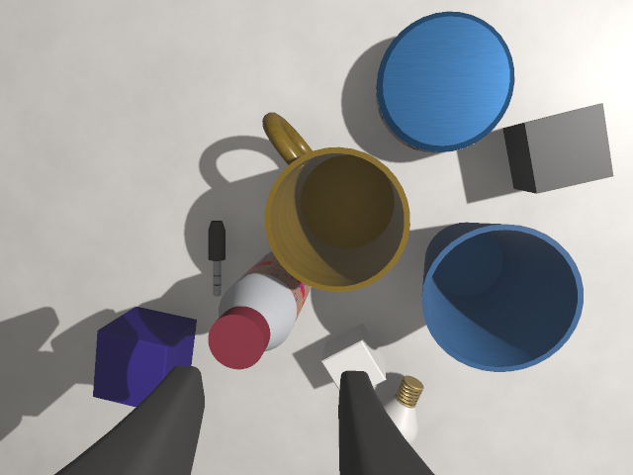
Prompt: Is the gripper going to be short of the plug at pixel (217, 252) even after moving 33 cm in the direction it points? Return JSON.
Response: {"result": false}

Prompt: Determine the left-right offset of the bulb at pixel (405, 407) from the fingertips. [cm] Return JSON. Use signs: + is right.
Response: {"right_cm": 7.6}

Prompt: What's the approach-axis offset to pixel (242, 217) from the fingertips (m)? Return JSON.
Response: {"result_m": 0.221}

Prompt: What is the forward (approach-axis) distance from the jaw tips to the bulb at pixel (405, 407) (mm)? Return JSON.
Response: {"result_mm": 136}

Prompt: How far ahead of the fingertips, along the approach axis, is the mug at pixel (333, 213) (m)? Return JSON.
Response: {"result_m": 0.211}

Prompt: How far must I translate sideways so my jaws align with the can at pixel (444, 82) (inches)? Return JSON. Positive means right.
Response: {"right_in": 3.5}

